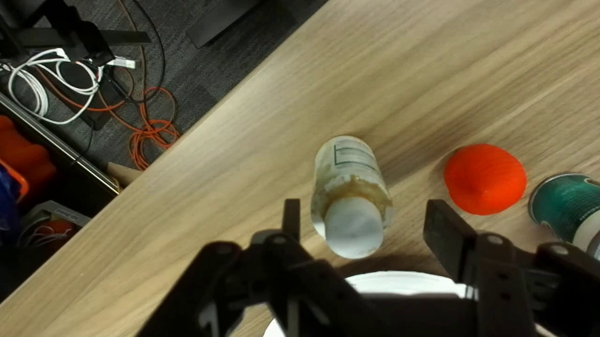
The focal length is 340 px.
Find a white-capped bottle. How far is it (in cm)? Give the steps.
Pixel: (350, 204)
Opposite edges: (312, 197), (390, 197)
Span in the image = 390 - 312 = 78 px
Real span ~ 4.1 cm
Depth = focal length * real span / span in the image = 340 * 4.1 / 78 = 17.9 cm
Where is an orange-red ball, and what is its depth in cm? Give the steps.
Pixel: (484, 172)
Opposite edges: (474, 145), (497, 212)
Span in the image = sqrt((497 - 474)**2 + (212 - 145)**2) = 71 px
Real span ~ 4.3 cm
Depth = focal length * real span / span in the image = 340 * 4.3 / 71 = 20.6 cm
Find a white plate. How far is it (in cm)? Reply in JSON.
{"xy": [380, 282], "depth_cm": 25.2}
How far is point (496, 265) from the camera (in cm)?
10.0
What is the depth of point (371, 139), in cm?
23.5
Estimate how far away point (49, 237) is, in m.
1.279
